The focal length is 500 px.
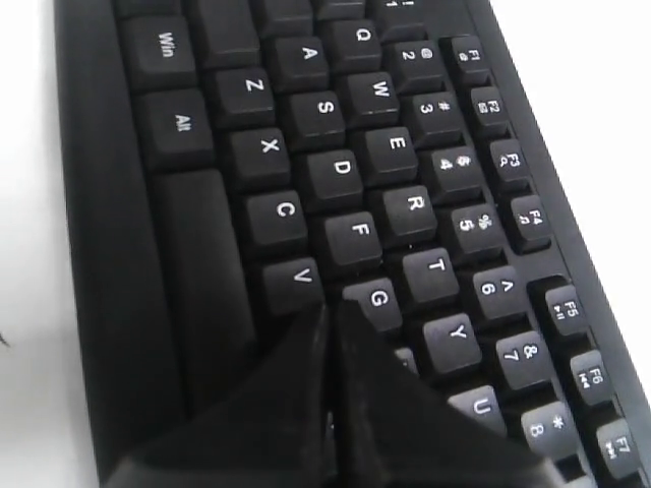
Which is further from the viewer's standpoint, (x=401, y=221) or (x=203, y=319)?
(x=401, y=221)

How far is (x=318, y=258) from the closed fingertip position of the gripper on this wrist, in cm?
2.8

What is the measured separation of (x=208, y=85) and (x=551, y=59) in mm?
148

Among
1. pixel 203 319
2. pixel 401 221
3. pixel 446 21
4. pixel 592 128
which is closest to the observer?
pixel 203 319

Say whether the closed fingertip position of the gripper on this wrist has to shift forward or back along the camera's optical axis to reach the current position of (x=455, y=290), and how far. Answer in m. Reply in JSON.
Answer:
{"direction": "forward", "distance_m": 0.019}

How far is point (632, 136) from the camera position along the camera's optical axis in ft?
0.694

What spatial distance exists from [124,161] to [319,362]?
79 millimetres

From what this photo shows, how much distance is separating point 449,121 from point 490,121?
1.5cm

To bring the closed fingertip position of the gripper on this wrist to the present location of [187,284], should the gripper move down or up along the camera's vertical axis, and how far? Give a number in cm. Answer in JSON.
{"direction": "up", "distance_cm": 1.9}

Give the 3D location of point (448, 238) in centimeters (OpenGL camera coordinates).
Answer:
(3.6, -0.4, -14.6)

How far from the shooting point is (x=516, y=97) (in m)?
0.170

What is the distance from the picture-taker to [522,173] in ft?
0.519

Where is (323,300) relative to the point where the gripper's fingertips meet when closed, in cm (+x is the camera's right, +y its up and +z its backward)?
(-0.2, 1.4, -0.9)

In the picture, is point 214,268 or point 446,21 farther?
point 446,21

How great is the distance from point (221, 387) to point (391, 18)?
0.123 m

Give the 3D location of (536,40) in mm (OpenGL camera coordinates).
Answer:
(89, 77, -212)

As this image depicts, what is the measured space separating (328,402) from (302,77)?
0.091 meters

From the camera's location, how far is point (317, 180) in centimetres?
13.9

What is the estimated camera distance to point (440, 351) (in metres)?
0.133

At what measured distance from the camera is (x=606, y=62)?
0.723ft

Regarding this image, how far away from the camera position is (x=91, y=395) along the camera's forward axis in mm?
120

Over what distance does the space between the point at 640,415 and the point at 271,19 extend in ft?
0.517

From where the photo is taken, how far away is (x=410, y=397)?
0.074 meters

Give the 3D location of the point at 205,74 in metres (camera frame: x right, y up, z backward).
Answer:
(-0.034, 0.042, -0.142)

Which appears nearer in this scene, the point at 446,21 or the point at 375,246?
the point at 375,246

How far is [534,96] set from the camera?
20.3 cm

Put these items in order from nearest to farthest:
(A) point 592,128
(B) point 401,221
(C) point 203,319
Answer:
(C) point 203,319 → (B) point 401,221 → (A) point 592,128
